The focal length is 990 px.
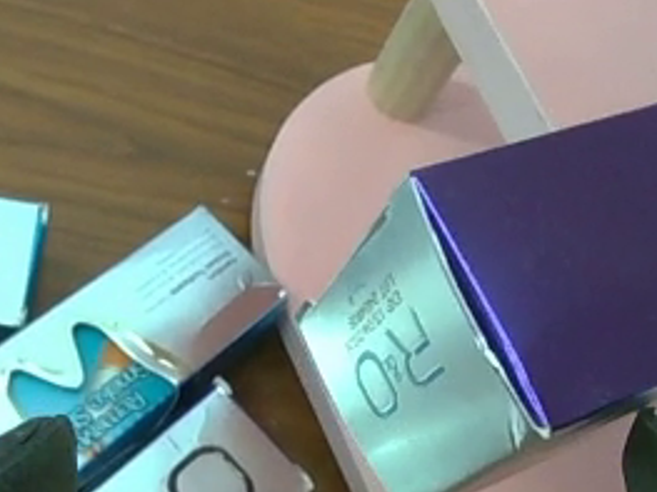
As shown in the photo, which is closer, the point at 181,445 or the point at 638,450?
the point at 638,450

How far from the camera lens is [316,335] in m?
0.162

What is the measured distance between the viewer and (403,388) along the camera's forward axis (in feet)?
0.471

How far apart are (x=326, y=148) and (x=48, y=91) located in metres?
0.115

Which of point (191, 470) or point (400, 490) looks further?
point (191, 470)

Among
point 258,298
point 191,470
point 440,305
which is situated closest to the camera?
point 440,305

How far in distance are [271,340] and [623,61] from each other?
7.61 inches

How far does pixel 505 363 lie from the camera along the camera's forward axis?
0.123 metres

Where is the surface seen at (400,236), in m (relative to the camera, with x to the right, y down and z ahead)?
(0.010, -0.001, 0.135)

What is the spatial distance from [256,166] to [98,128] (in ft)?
0.217

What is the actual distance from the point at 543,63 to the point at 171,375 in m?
0.166

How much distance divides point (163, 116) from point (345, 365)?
282 millimetres

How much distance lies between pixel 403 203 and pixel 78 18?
1.083ft

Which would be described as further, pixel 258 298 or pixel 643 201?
pixel 258 298

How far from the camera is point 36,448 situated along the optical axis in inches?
5.15

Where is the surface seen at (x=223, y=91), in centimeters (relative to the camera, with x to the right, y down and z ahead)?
(-4.5, -6.7, 43.4)

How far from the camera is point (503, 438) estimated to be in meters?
0.126

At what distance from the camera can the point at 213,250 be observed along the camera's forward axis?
348mm

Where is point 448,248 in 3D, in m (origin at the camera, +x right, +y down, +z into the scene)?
(0.016, 0.000, 0.128)

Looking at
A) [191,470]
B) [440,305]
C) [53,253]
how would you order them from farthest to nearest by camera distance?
[53,253] > [191,470] > [440,305]

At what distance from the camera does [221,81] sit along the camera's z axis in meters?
0.436

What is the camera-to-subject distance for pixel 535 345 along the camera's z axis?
125mm

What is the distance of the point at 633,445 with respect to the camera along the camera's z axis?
0.144 metres
